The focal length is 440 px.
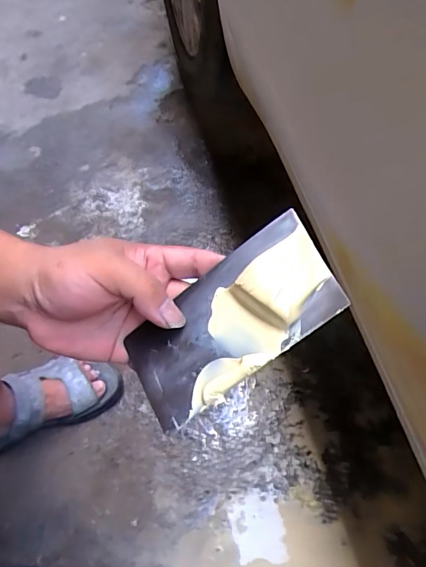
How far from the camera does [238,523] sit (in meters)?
0.64

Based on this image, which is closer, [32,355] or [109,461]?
[109,461]

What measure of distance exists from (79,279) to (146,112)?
93.7 cm

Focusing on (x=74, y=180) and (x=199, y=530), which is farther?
(x=74, y=180)

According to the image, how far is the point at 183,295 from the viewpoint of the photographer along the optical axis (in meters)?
0.28

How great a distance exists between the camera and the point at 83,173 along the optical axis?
3.296 ft

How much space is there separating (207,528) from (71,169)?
798 mm

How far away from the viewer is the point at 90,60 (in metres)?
1.23

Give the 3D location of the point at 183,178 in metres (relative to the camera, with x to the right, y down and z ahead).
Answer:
(-0.067, -0.236, 0.972)

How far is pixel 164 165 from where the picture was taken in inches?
38.87

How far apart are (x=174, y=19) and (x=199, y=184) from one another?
1.472 feet

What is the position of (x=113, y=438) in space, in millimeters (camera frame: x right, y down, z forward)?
(-162, 251, 708)

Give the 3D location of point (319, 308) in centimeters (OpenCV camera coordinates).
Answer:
(6.0, 1.4, 24.3)

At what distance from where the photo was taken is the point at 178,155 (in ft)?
3.35

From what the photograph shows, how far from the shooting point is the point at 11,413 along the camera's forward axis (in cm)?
63.7

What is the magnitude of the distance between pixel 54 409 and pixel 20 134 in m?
0.73

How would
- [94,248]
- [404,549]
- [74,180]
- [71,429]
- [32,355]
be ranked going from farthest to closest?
[74,180], [32,355], [71,429], [404,549], [94,248]

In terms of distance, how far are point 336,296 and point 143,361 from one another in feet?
0.41

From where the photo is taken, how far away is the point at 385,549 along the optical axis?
0.62 m

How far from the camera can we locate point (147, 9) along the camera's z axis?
4.240ft

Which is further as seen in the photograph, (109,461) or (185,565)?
(109,461)

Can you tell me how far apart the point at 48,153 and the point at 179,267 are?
89.9 centimetres

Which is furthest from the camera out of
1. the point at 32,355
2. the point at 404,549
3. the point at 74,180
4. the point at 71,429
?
the point at 74,180
